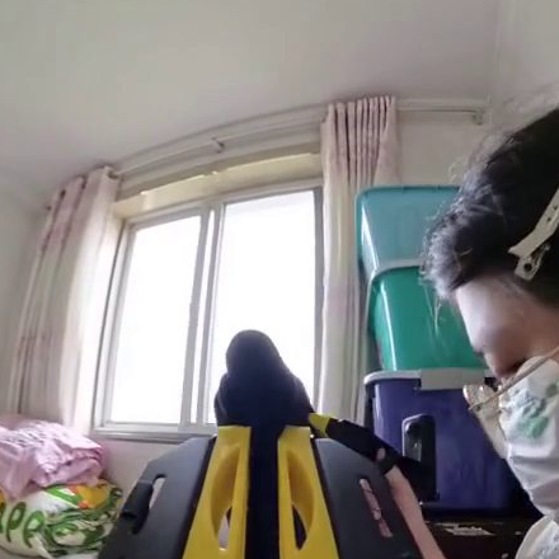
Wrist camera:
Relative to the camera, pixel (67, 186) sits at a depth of 3791 millimetres.
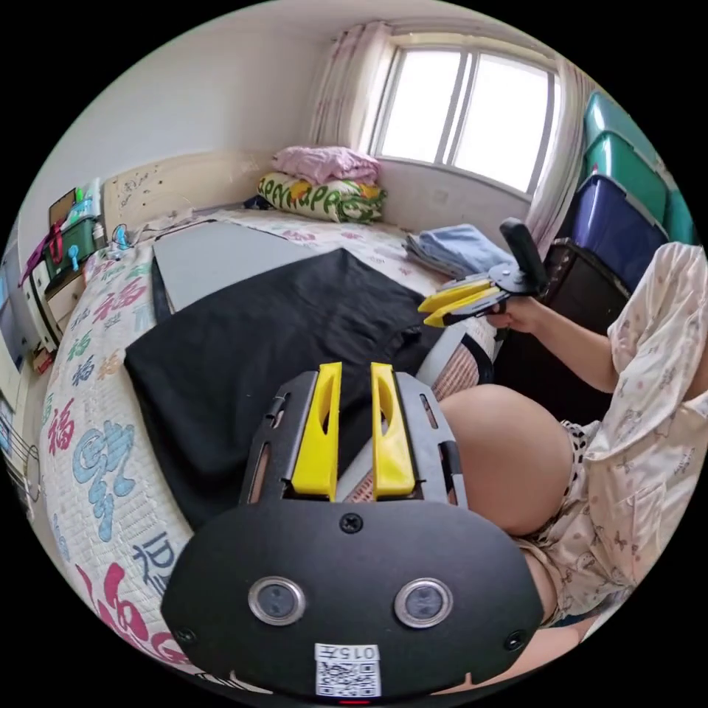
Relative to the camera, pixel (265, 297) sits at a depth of 555 millimetres.
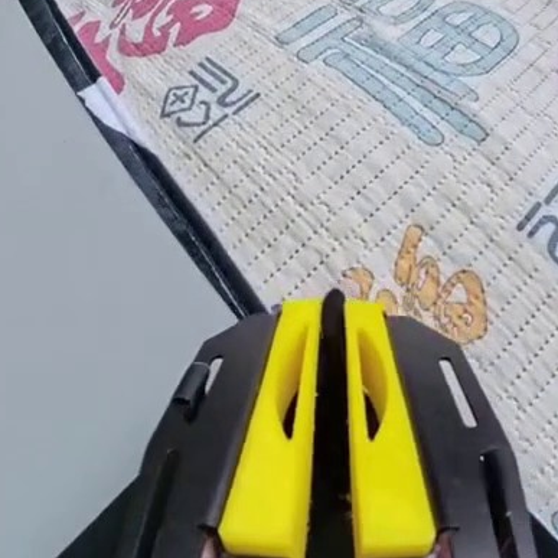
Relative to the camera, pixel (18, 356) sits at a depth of 343 millimetres.
